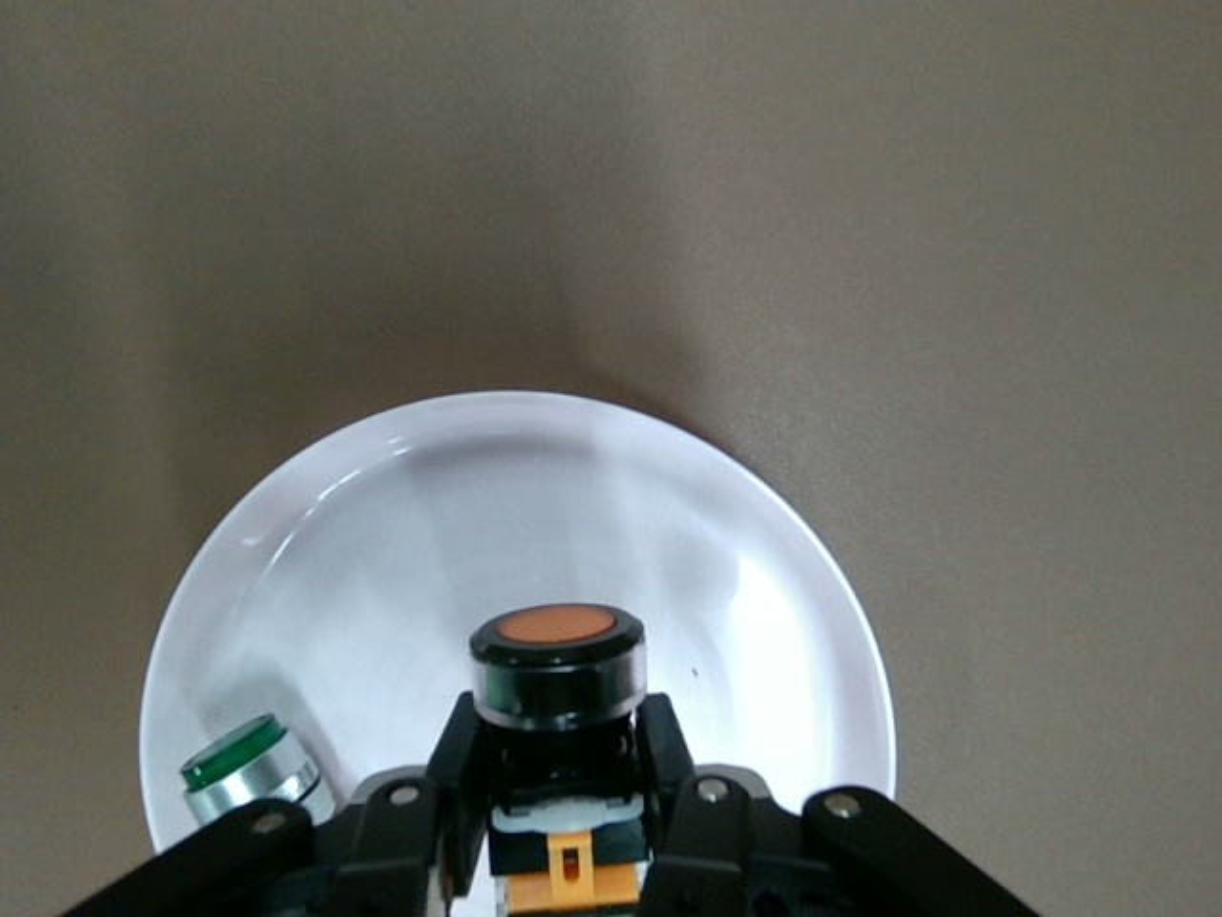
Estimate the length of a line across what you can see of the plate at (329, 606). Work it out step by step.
True size ≈ 16.6 cm
Edges: (158, 631), (848, 587)
Apparent size = √((848 - 158)² + (631 - 587)²) = 691 px
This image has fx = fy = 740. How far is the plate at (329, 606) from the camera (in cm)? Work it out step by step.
Depth = focal length · true size / apparent size = 740 · 16.6 / 691 = 17.8 cm
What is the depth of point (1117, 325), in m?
0.187
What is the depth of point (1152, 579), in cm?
19.3
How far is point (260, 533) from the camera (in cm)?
18.0
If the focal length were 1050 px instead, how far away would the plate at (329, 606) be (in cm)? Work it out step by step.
Depth = focal length · true size / apparent size = 1050 · 16.6 / 691 = 25.2 cm
